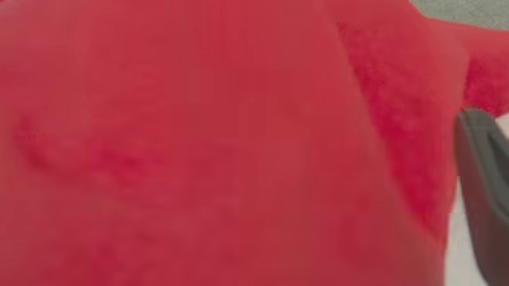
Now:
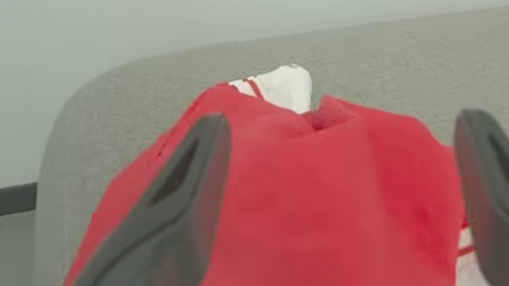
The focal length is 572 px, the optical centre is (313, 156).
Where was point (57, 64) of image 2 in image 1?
out of view
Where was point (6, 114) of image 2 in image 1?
out of view
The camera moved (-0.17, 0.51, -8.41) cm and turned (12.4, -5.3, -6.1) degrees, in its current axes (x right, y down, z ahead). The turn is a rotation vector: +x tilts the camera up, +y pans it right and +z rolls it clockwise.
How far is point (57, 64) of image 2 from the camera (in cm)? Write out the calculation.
In image 1: out of view, so can't triangulate
Estimated depth ≈ 72.6 cm
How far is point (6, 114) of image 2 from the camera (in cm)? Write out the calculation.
In image 1: out of view, so can't triangulate
Estimated depth ≈ 74.4 cm
